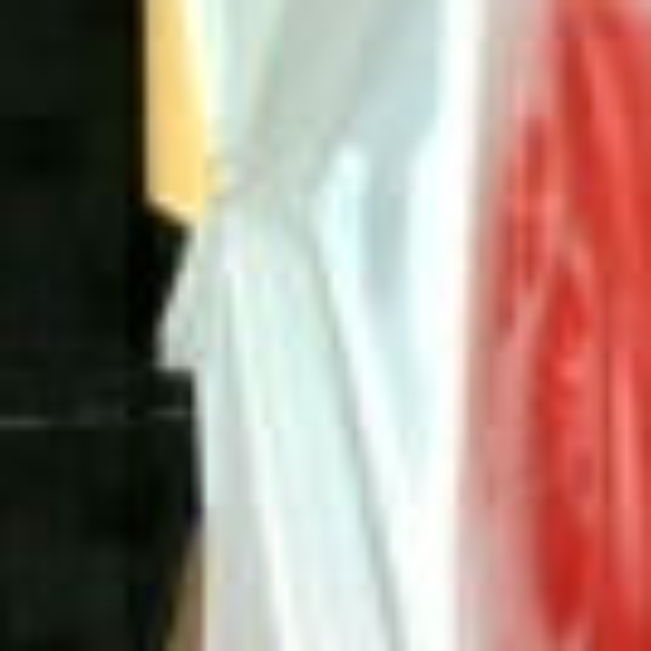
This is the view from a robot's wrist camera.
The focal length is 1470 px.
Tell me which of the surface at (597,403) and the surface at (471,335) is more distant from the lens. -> The surface at (471,335).
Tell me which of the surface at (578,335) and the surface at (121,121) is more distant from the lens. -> The surface at (121,121).
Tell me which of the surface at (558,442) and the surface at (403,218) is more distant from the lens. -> The surface at (403,218).
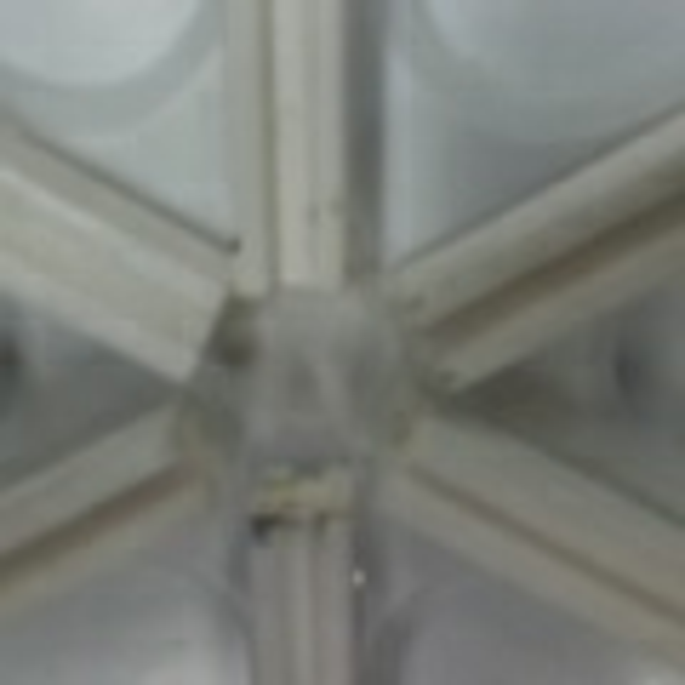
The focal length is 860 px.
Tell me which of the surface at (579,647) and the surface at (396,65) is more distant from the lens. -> The surface at (579,647).
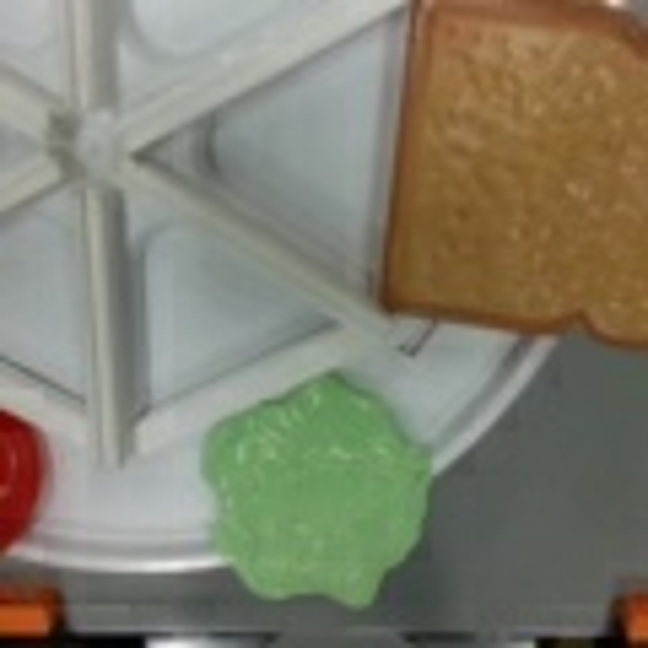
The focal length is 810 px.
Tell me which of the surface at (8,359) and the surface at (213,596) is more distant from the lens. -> The surface at (213,596).
